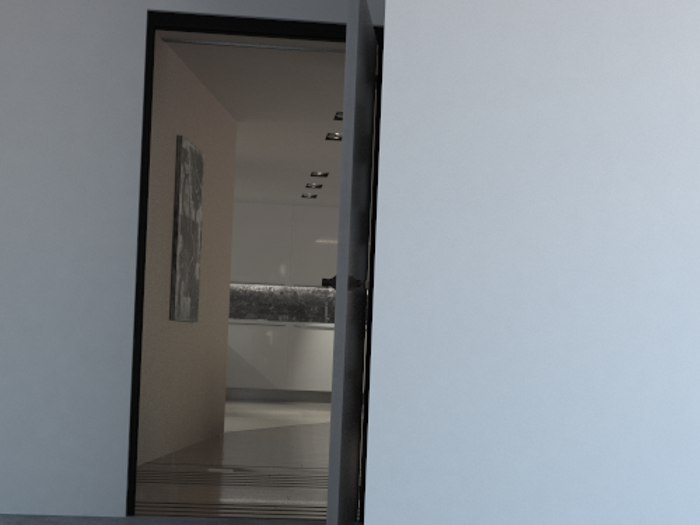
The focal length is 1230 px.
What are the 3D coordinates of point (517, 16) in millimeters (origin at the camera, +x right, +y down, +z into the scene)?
(498, -729, 3699)

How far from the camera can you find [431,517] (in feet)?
11.9

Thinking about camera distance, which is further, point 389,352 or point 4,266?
point 4,266

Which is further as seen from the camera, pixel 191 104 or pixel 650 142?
pixel 191 104

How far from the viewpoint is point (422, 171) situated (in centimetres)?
369

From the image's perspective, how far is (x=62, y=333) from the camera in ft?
16.6

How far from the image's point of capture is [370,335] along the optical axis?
204 inches

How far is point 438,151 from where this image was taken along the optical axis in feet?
12.1

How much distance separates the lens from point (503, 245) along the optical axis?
366cm

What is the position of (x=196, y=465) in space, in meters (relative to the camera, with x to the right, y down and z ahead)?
(-0.90, 1.19, 7.19)

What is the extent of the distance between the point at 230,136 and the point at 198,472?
362cm

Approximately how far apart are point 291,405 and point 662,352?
1114cm

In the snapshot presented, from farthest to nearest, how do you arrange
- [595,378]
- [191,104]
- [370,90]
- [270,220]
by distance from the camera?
[270,220] > [191,104] > [370,90] > [595,378]

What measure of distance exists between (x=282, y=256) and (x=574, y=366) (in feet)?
40.3

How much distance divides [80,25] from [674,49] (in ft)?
8.38

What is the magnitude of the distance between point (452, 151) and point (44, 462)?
2.34 m

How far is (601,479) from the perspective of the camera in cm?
359

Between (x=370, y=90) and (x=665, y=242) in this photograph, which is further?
(x=370, y=90)

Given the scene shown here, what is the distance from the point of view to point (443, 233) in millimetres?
3671

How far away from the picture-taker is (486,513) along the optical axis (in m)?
3.60

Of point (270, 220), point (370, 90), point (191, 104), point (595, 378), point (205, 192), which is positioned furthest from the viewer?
point (270, 220)

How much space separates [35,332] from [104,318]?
0.28 meters

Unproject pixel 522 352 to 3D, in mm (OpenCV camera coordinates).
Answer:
(512, 266, 3628)
